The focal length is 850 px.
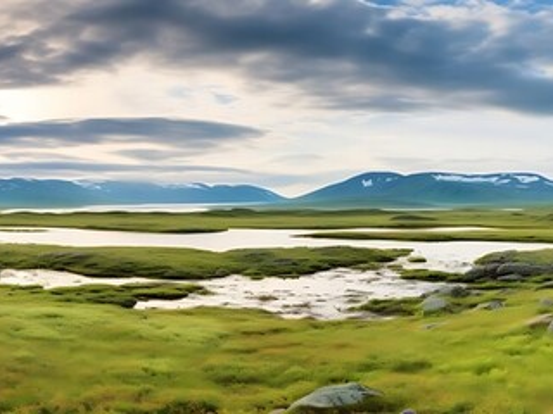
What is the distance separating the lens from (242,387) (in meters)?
37.6

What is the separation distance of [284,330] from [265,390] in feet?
67.9

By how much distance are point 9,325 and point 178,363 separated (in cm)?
1504

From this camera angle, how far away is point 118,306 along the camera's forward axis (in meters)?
74.6

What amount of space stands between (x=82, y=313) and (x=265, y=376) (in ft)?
82.4

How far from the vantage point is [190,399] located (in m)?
35.0

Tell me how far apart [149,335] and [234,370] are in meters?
11.9

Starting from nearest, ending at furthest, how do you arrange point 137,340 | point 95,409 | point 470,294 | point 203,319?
point 95,409
point 137,340
point 203,319
point 470,294

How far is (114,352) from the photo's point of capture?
46.5m

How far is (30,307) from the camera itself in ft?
208

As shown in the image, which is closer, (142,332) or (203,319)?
(142,332)

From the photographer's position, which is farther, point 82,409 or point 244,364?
point 244,364

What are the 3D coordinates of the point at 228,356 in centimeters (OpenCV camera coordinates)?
(-248, 798, 4550)

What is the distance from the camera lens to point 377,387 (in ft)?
113

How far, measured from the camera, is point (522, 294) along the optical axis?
2849 inches

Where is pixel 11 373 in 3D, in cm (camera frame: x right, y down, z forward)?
(-1208, 765, 3996)

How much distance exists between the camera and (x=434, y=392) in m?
32.9

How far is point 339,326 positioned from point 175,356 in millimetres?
16518

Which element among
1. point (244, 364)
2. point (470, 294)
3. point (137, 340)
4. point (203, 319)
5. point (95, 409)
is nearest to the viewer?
point (95, 409)

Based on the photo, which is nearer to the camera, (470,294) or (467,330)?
(467,330)

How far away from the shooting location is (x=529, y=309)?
55468 mm

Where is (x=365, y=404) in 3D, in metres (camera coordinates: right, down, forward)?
(3.33, 7.36, 31.28)

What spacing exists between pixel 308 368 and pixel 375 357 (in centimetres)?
368
